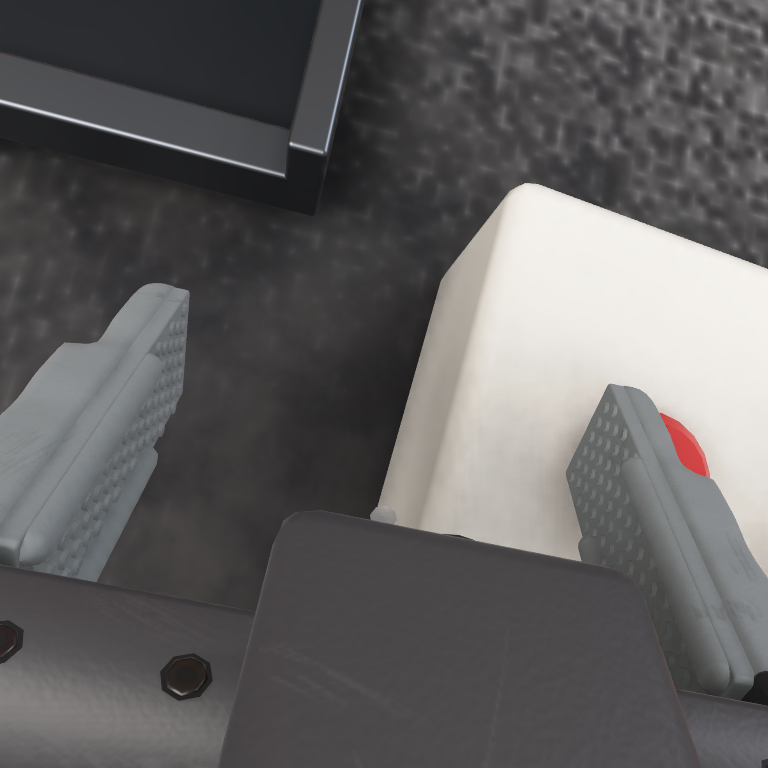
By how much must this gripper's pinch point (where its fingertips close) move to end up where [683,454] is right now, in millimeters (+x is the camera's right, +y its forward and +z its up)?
(79, 24, -18)

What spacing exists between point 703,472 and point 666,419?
0.017 meters

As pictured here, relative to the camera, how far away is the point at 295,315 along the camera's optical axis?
27.4 cm

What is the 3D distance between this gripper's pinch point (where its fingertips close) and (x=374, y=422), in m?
0.115

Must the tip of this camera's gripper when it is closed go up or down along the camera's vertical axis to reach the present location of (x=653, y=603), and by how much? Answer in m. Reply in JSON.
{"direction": "down", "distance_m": 0.037}

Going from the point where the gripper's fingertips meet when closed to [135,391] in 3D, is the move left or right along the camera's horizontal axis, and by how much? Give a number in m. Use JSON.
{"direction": "left", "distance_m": 0.044}

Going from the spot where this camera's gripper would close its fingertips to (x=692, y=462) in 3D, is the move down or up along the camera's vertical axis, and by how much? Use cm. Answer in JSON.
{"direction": "down", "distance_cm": 2.0}

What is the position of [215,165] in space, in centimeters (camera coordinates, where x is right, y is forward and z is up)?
(-6.0, 24.2, 7.8)

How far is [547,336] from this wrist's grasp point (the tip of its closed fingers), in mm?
59

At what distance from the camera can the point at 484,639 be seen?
0.048 m

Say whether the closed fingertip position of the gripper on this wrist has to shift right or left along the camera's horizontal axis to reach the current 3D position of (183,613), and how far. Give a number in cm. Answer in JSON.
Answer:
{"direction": "left", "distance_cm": 2.2}

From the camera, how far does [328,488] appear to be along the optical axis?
0.264 metres

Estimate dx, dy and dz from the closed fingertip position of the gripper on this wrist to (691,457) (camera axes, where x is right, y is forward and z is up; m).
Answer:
(0.081, 0.024, -0.019)

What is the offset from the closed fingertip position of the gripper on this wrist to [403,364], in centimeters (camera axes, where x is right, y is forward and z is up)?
(0.6, 12.1, 0.9)

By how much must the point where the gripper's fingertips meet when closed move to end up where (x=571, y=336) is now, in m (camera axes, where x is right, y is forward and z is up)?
(0.052, 0.037, 0.014)

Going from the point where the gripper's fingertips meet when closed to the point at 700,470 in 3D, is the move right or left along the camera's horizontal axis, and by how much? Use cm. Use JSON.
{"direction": "right", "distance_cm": 8.3}

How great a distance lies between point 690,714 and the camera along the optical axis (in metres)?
0.073

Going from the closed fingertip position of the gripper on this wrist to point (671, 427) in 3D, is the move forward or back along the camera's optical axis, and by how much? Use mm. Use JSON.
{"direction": "forward", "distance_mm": 25}
